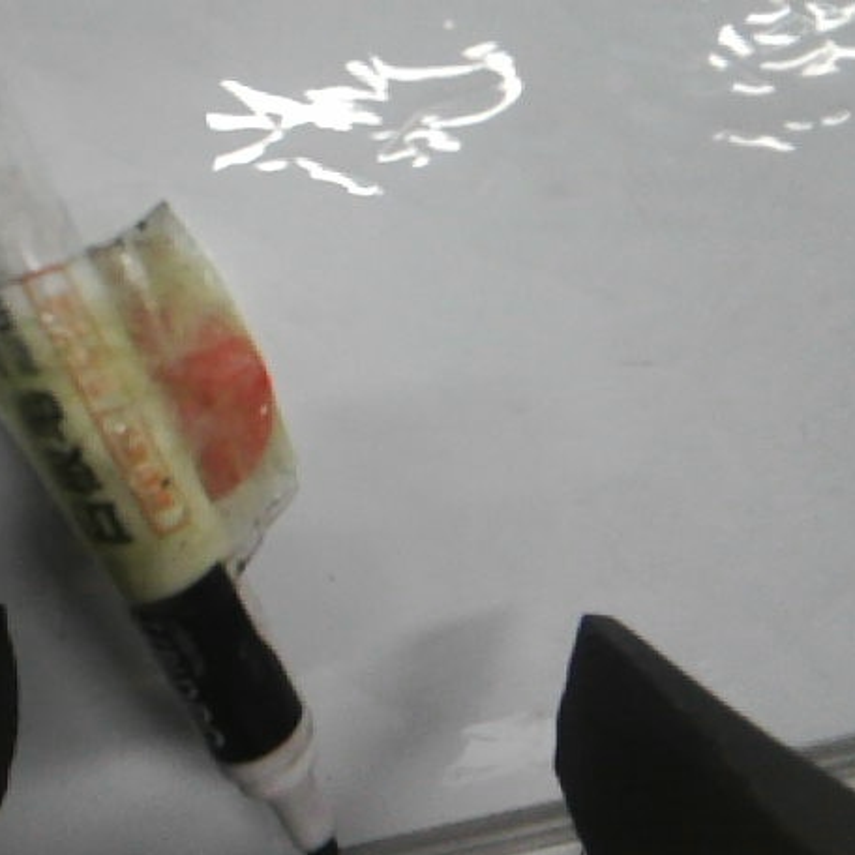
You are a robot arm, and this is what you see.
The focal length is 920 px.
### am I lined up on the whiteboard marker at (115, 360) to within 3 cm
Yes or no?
No

